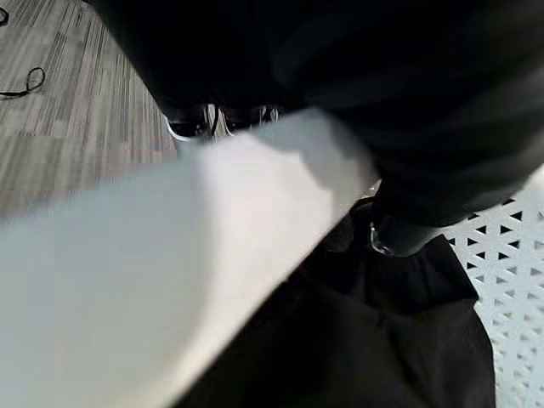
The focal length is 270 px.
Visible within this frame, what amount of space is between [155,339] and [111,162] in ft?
3.000

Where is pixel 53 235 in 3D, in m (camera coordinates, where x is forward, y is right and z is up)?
(0.040, -0.034, -0.002)

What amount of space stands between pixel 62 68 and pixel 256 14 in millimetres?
1195

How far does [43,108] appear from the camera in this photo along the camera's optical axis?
0.764m

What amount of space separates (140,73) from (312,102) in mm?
42

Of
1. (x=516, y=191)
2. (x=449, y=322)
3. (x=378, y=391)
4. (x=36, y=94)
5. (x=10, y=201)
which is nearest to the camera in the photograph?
(x=516, y=191)

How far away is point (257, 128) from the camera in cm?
5.8

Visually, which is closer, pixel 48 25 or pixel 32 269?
pixel 32 269

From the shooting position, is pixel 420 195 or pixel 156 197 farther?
pixel 420 195

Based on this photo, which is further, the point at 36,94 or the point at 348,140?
the point at 36,94

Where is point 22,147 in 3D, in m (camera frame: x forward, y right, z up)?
(0.673, -0.659, 0.189)

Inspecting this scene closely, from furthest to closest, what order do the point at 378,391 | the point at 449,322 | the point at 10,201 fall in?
the point at 10,201 > the point at 449,322 > the point at 378,391

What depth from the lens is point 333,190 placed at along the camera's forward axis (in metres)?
0.065

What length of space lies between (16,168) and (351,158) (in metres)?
0.878

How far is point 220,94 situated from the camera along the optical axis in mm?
68

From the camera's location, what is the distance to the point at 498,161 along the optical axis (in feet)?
0.180

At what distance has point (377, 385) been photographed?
0.103 meters

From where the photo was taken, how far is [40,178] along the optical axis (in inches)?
26.05

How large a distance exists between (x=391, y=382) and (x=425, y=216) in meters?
0.074

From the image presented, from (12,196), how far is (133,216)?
2.666 feet

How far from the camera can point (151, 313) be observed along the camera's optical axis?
45mm

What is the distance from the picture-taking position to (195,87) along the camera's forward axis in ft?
0.220

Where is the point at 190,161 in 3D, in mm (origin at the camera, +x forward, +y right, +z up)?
(50, -17, 11)
